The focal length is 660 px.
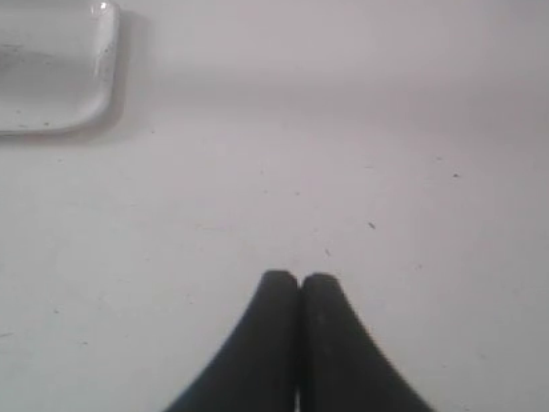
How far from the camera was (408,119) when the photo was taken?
0.454 metres

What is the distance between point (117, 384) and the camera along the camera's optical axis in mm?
286

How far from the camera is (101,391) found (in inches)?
11.15

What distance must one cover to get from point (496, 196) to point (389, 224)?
0.251 feet

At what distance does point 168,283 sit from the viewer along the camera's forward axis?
12.95 inches

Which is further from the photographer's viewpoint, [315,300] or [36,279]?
[36,279]

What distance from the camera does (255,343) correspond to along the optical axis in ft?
0.300

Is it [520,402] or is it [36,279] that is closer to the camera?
[520,402]

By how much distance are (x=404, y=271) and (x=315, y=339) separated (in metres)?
0.260

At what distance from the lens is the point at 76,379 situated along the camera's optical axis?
0.941 ft

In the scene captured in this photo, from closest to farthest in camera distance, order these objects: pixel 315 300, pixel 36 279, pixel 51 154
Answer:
pixel 315 300
pixel 36 279
pixel 51 154

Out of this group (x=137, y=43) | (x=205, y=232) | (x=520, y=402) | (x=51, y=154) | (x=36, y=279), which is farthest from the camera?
(x=137, y=43)

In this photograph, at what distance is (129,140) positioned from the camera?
0.412 m

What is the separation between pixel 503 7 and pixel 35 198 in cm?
47.0

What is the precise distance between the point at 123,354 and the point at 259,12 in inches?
14.15

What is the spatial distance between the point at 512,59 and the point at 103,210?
359 millimetres

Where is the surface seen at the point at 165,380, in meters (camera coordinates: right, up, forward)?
(-0.046, -0.073, 0.289)

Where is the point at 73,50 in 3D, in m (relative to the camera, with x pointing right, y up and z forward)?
(-0.149, 0.116, 0.488)

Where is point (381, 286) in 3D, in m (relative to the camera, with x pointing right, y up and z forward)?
(0.055, -0.040, 0.337)

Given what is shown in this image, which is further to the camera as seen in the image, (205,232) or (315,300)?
(205,232)

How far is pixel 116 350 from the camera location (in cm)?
29.9

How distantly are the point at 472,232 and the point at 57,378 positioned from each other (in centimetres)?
22.6

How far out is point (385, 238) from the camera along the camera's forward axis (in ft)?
1.190
